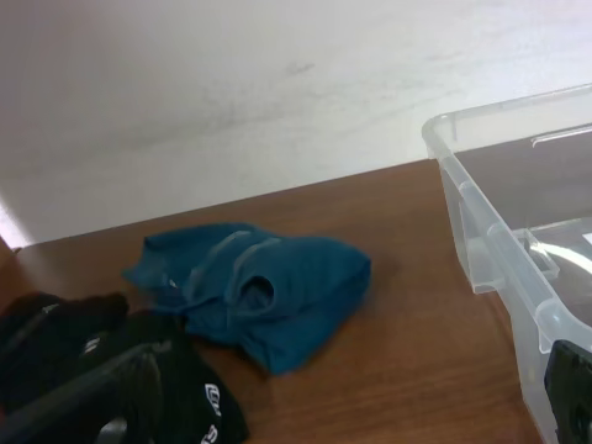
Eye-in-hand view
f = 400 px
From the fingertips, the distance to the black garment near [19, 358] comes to 40.2cm.
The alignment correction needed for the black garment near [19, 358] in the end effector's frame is 29.9cm to the left and 19.0cm down.
